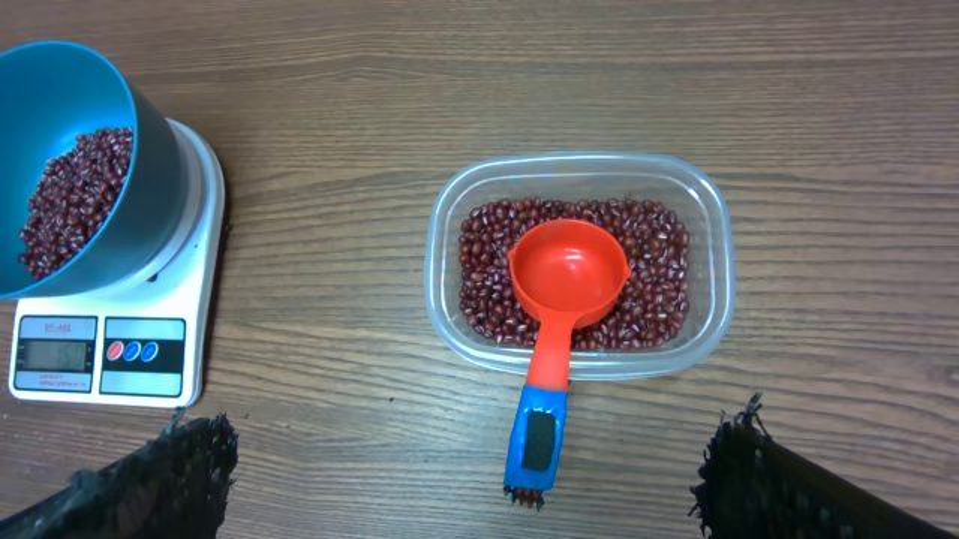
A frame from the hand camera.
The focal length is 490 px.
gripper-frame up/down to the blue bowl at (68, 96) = 0.039 meters up
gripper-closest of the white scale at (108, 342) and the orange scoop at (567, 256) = the orange scoop
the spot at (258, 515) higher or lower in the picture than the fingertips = lower
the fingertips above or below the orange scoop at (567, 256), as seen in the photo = below
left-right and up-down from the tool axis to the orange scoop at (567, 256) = 0.055 meters right / 0.046 meters down
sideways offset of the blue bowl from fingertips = 0.295 meters left
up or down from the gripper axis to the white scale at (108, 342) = down
